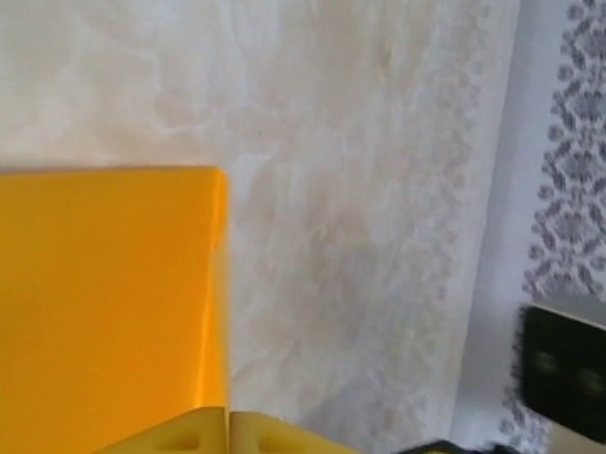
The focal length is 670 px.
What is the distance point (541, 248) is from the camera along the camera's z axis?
685 millimetres

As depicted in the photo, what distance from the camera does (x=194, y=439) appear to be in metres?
0.082

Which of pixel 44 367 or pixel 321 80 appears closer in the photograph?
pixel 44 367

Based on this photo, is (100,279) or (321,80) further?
(321,80)

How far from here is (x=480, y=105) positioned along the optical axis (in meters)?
0.515

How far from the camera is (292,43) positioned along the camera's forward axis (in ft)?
0.639

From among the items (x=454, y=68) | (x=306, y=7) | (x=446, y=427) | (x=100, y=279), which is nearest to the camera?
(x=100, y=279)

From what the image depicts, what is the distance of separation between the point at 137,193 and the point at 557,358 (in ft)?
0.554

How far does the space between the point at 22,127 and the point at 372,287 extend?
9.08 inches

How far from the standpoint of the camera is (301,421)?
0.846 ft

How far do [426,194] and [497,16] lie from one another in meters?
0.211

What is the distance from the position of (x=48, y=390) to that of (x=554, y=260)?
0.634 m

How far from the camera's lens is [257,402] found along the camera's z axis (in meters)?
0.216

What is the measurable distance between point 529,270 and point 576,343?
0.474 metres

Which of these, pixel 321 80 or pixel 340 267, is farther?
pixel 340 267

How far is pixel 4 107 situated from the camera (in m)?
0.101

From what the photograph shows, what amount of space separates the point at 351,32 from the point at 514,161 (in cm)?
49.3

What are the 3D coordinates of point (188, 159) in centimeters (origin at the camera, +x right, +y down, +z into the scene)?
(-2.7, -1.6, 15.3)

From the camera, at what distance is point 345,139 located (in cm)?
25.1

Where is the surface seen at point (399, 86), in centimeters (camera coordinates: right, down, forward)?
(4.3, -6.4, 30.6)

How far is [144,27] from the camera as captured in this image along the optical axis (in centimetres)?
13.0

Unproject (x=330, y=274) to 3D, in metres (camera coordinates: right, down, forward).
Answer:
(0.010, 0.018, 0.260)

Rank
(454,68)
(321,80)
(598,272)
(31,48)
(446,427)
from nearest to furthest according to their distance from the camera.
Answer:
(31,48) < (321,80) < (454,68) < (446,427) < (598,272)
